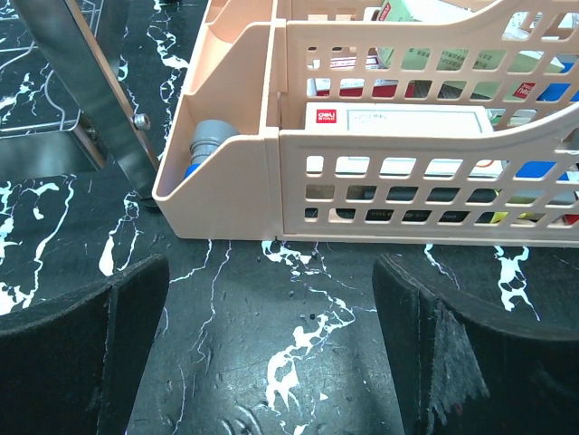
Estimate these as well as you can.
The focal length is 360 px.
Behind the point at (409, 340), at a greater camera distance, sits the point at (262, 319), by 8.6 centimetres.
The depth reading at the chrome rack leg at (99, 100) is 16.5 centimetres.
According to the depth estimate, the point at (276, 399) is 17.5 centimetres from the camera.
